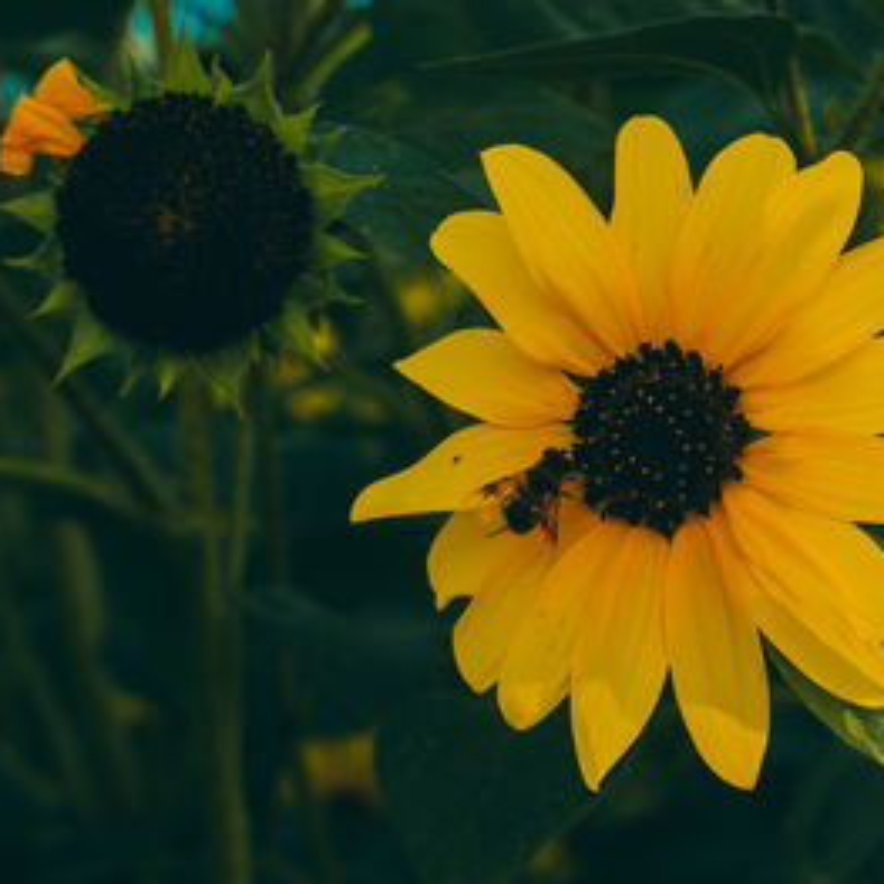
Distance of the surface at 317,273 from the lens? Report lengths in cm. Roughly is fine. It's roughly 27 centimeters from the lens.
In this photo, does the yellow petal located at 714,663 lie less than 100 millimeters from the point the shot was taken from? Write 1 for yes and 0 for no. 0
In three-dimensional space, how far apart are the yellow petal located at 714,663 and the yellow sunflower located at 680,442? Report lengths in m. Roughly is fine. About 0.03 meters apart.
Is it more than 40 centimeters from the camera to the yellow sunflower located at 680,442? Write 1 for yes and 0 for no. 0
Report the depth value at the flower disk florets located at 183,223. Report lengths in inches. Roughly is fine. About 10 inches.
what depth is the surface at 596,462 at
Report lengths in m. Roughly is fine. Somewhere near 0.27 meters.
